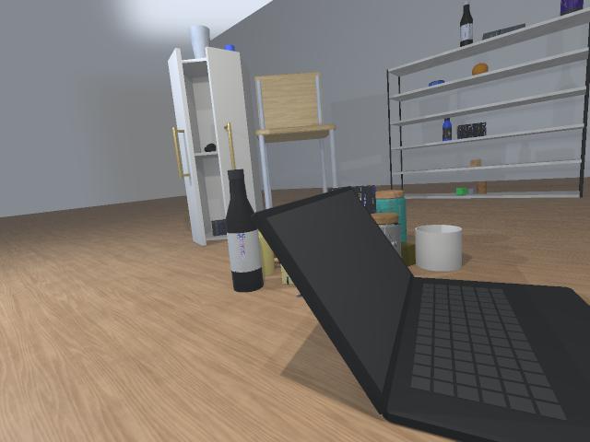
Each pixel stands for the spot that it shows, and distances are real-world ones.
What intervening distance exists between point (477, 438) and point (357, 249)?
0.228m

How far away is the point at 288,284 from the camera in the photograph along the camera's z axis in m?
0.592

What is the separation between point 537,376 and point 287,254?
25.6cm

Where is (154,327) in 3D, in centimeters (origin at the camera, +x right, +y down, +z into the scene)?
(-21.6, 16.4, 46.3)

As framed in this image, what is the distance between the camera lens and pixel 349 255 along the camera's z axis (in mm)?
378

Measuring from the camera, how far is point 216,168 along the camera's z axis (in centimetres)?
120.8

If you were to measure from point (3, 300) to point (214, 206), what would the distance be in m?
0.698

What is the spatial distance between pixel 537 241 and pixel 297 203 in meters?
0.712

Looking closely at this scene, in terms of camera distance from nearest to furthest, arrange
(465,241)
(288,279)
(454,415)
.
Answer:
(454,415) → (288,279) → (465,241)

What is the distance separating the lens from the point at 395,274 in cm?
47.2

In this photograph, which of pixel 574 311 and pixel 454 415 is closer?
pixel 454 415

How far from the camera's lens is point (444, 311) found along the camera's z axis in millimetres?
408

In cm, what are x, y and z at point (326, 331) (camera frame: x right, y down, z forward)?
(2.8, 9.6, 26.4)

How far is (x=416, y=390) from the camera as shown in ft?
0.893

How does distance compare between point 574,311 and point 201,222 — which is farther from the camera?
point 201,222

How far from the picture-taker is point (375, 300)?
360 mm

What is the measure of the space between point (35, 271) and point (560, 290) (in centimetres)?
121.9

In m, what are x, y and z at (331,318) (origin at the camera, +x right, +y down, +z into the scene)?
(0.032, 0.087, 0.269)

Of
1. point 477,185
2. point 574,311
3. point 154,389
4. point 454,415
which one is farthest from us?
point 477,185

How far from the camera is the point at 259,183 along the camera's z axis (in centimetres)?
118.4

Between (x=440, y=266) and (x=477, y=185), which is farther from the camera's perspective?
(x=477, y=185)

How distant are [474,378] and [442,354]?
0.137ft

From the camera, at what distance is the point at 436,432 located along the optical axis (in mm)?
238
